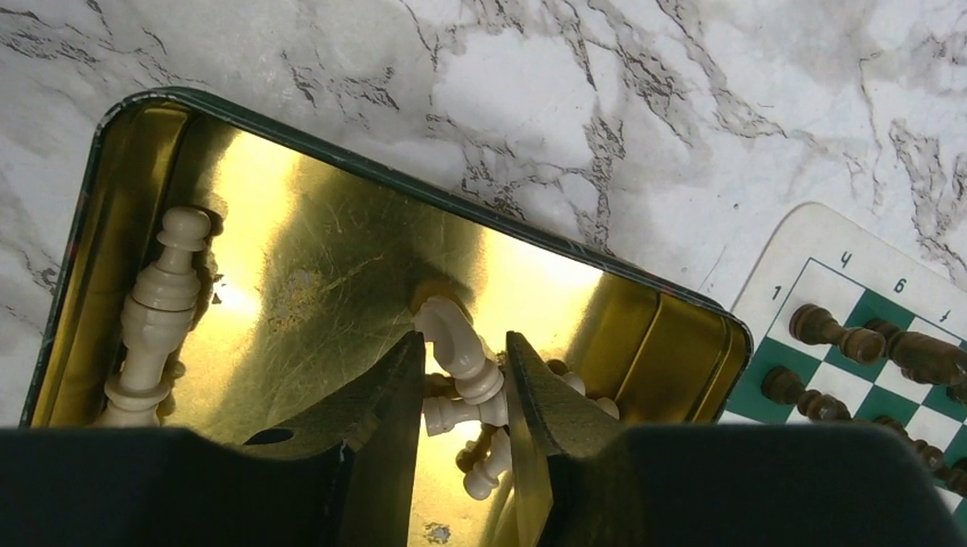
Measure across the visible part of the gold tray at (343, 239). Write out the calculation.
True span: about 15.5 cm
Edge pixels: (66, 254), (720, 307)
Span in the image = sqrt((720 - 66)^2 + (307 - 254)^2) = 656 px
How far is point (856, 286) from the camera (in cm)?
21.6
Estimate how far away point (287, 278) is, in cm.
15.7
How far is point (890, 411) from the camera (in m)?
0.24
